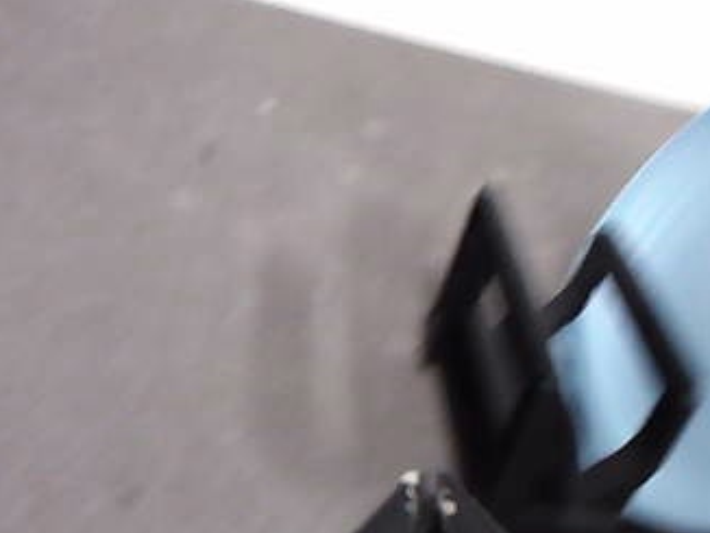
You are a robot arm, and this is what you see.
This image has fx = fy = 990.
The estimated depth of the surface at x=469, y=340 from the camera is 37 centimeters.
The surface at x=469, y=340 and the surface at x=347, y=31 sit about 43 centimeters from each other.
Looking through the camera, the surface at x=473, y=499 is about 33 centimeters away.
The surface at x=347, y=31 is at a depth of 74 centimeters.
The distance between the lens and the surface at x=451, y=79 is 72 centimeters.
Taking depth into account, the surface at x=157, y=101 and the surface at x=493, y=16 are 32 centimeters apart.
The z-distance from the camera to the surface at x=408, y=153 is 59 centimeters.
Depth comparison of the surface at x=157, y=101 and the surface at x=493, y=16: the farther is the surface at x=493, y=16.
